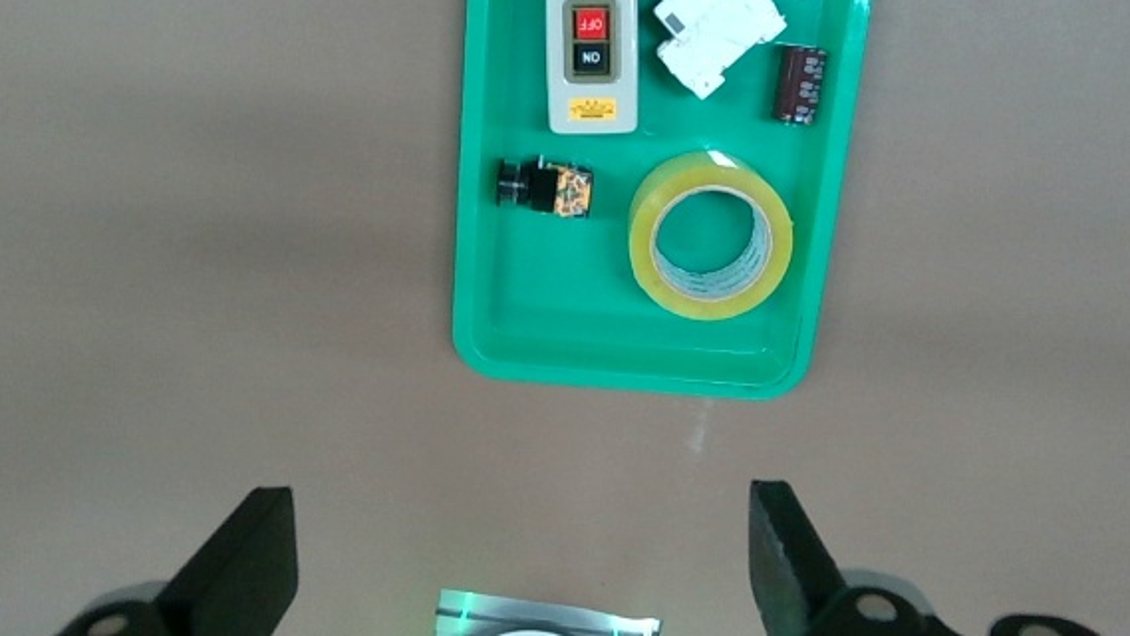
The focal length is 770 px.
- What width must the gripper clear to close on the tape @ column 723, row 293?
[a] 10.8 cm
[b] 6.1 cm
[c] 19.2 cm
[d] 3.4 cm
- [a] 10.8 cm
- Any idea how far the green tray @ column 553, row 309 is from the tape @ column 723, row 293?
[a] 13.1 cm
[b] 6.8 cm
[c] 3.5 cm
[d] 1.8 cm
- [a] 13.1 cm
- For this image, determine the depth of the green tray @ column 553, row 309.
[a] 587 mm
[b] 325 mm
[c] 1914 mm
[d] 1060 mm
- [a] 587 mm
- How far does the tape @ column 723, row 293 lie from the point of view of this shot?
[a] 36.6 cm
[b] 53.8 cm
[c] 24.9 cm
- [b] 53.8 cm
